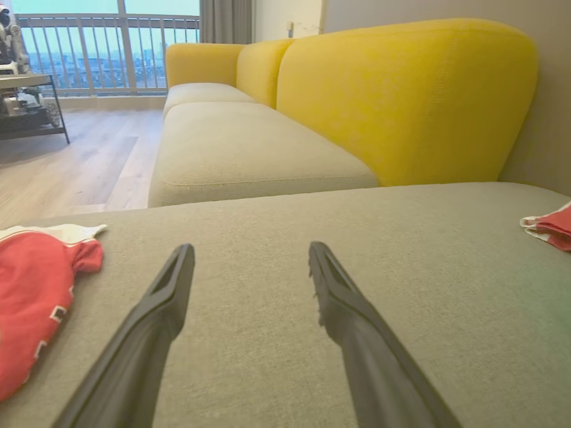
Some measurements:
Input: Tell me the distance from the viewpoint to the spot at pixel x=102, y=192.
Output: It's 131.1 cm away.
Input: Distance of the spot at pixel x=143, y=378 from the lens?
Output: Maybe 5.8 cm.
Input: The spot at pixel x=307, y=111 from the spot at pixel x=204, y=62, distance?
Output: Just about 182.7 cm.
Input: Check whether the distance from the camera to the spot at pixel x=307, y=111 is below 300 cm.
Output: Yep
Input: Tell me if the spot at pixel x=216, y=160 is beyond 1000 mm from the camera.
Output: Nope
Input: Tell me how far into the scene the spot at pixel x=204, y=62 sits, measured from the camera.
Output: 258.8 cm.
